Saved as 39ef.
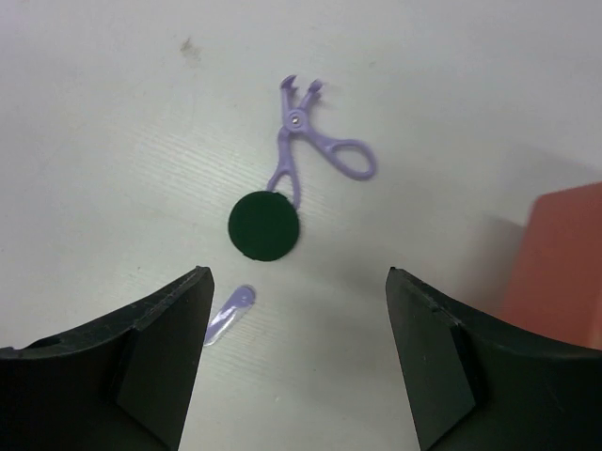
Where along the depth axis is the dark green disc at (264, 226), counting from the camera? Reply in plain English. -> Depth: 27.3 centimeters.
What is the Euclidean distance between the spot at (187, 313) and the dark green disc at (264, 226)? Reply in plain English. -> It comes to 15.7 centimeters.
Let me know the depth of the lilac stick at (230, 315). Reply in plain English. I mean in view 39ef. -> Maybe 27.8 centimeters.
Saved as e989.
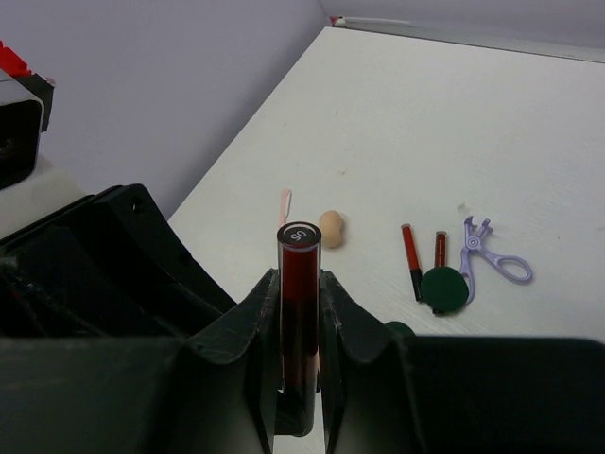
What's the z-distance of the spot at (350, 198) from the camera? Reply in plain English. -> Estimated at 55.9 centimeters.
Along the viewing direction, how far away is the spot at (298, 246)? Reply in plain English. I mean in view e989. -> Maybe 11.6 centimeters.
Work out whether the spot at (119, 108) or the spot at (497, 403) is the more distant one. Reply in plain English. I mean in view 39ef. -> My answer is the spot at (119, 108).
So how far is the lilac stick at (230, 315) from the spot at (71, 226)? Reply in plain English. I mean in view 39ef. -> Roughly 13.9 centimeters.
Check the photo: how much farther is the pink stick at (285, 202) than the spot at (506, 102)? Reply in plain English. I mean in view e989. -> Estimated 10.9 centimeters.
